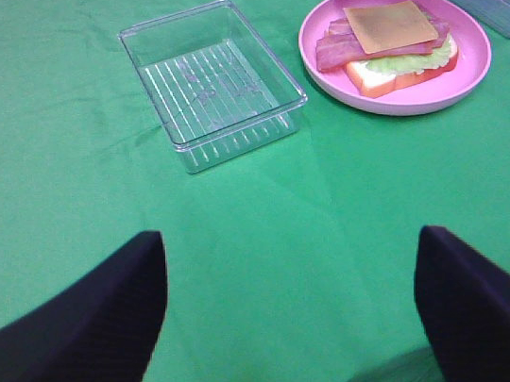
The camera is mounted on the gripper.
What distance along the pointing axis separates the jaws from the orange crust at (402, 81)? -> Something like 386 mm.
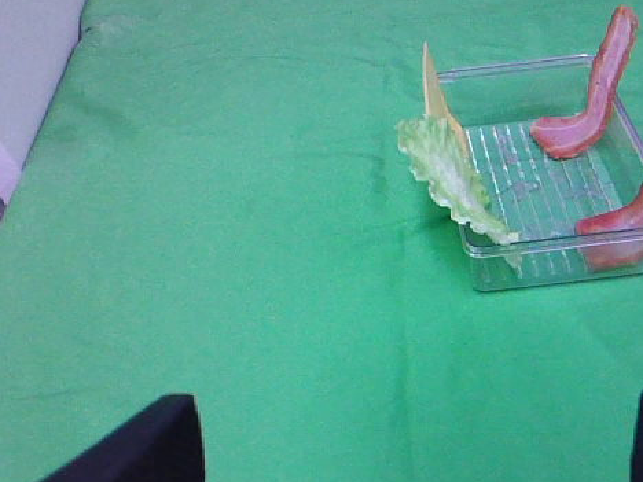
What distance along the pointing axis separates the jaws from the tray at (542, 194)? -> Something like 386 mm.
